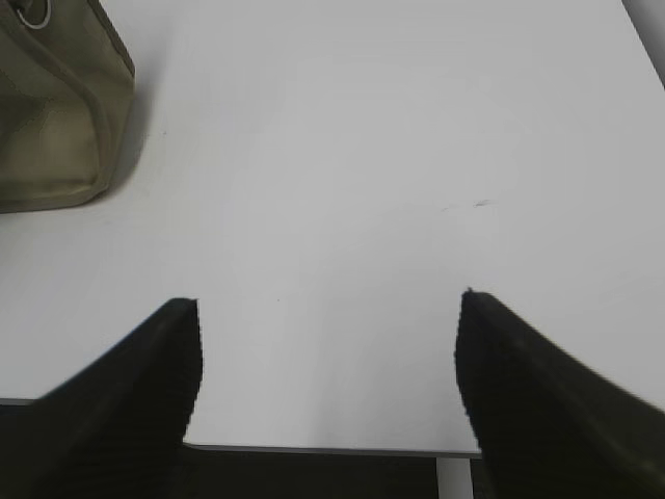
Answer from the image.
To center the bag at x=65, y=62 on the gripper's axis, what sideways and vertical motion is required (centimetres)? 18.6 centimetres left, 2.9 centimetres up
Teleop check — nudging the hand 60 centimetres forward, would it still be short of the bag at x=65, y=62? no
